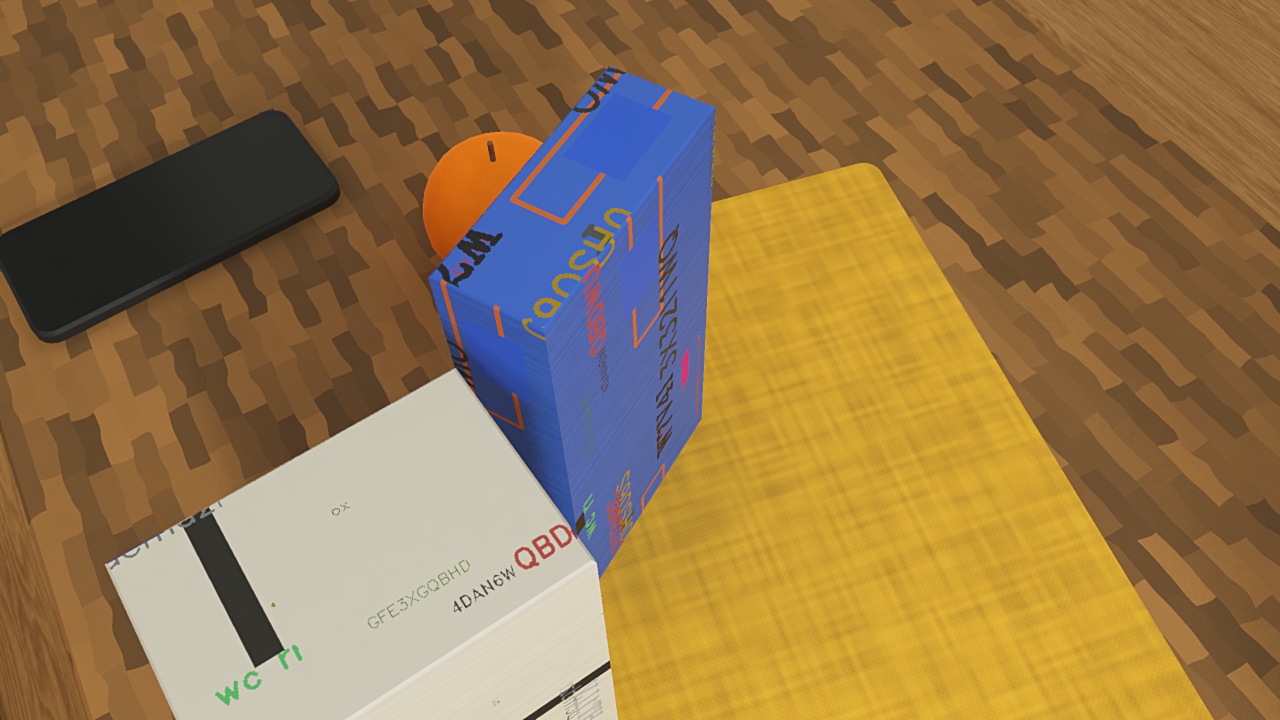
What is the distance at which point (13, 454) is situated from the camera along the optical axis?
1.545ft

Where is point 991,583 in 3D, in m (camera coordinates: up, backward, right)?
(-0.086, -0.430, 0.134)

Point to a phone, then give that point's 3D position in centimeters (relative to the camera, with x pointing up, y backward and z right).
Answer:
(163, 224), at (6.4, -52.8, -22.4)

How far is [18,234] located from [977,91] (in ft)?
1.554

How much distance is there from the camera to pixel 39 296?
0.506 metres

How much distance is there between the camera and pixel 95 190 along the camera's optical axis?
1.775 feet

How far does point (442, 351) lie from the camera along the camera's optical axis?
49.5 cm

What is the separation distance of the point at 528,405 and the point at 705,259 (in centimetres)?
9.2

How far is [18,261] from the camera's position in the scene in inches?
20.38

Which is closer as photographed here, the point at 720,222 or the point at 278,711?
the point at 278,711

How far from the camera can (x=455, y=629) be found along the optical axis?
0.814 ft

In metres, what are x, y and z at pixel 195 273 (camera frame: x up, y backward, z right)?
(0.040, -0.519, -0.205)

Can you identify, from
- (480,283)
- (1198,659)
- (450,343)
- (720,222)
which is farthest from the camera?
(720,222)

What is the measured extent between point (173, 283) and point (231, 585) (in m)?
0.300

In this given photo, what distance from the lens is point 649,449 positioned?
1.371 feet

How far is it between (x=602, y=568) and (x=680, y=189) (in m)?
0.168

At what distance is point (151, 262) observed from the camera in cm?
51.6

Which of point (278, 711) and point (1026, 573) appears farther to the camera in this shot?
point (1026, 573)
